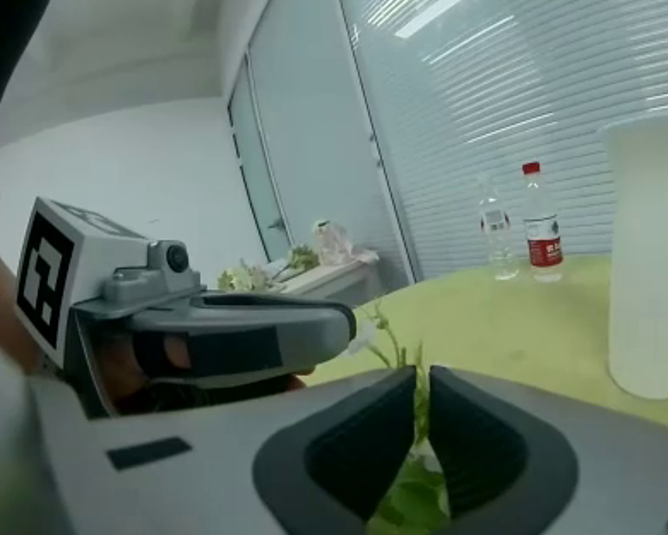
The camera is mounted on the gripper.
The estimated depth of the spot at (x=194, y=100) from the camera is 233.6 cm.
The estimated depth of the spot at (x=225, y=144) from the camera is 248.7 cm.
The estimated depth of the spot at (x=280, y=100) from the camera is 138.7 cm.
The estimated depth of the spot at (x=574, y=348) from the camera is 21.7 cm.
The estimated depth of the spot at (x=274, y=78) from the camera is 137.6 cm.
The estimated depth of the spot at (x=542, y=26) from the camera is 29.3 cm.
